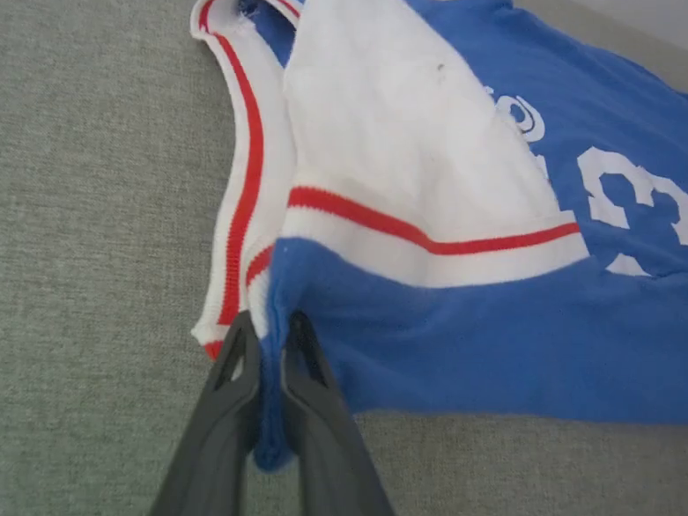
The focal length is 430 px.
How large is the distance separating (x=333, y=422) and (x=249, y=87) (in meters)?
0.143

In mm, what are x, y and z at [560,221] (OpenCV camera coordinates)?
(86, -15, 188)

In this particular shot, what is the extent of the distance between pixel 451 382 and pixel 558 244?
0.071m

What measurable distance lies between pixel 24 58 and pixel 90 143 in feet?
0.162

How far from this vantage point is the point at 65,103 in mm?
157

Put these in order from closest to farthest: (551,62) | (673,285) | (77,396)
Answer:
(77,396) < (673,285) < (551,62)

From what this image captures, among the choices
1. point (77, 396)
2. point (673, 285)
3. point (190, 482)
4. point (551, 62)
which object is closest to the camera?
point (190, 482)

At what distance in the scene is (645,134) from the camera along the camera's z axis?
0.288 meters

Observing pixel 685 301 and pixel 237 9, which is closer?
pixel 237 9

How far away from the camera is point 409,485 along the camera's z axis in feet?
0.543

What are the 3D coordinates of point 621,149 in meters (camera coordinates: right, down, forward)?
(0.162, -0.064, 0.276)

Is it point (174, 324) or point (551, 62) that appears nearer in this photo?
point (174, 324)

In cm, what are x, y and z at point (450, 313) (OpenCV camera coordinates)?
(3.7, 2.0, 16.3)

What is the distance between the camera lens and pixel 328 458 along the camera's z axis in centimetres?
6.5

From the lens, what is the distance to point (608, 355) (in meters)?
0.206

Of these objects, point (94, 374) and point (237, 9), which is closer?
point (94, 374)

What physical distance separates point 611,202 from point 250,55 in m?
0.202

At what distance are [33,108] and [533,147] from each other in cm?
23.5

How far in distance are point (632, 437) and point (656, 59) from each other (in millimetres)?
313

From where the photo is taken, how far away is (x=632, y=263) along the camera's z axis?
0.775 ft

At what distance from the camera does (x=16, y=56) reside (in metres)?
0.158

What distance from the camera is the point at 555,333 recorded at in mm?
195

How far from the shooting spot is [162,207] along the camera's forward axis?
0.512ft
